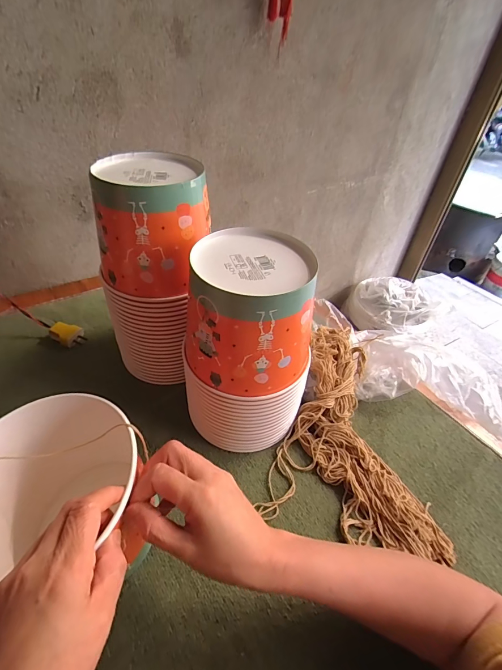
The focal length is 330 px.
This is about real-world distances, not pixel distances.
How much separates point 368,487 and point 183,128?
0.72m

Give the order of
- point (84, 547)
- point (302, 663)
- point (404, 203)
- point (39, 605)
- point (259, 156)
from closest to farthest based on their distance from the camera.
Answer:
point (39, 605) < point (84, 547) < point (302, 663) < point (259, 156) < point (404, 203)

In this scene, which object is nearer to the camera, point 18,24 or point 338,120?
point 18,24

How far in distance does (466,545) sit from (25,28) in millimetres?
894

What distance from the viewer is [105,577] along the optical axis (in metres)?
0.22

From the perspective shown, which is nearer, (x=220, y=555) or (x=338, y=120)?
(x=220, y=555)

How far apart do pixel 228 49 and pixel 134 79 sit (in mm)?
198

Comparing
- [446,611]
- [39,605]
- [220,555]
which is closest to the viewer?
[39,605]

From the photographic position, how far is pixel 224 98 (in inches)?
27.08

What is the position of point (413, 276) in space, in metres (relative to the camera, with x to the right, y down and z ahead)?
(0.758, -0.271, 1.553)

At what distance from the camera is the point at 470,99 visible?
117.3 cm

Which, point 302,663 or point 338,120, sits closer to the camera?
point 302,663

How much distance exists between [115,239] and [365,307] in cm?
105.0

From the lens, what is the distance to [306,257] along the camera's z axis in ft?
1.19

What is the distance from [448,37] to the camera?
0.93 metres

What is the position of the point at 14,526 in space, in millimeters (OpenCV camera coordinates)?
(-239, 193, 336)

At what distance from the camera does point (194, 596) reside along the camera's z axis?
1.112 ft

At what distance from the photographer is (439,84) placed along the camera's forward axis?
1018mm

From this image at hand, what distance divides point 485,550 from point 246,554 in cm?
31.7

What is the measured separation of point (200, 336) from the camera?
1.156 feet

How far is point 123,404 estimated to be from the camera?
0.50m

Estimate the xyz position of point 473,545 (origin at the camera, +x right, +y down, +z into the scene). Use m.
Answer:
(0.260, 0.246, 0.388)

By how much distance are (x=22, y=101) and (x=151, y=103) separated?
0.21 metres
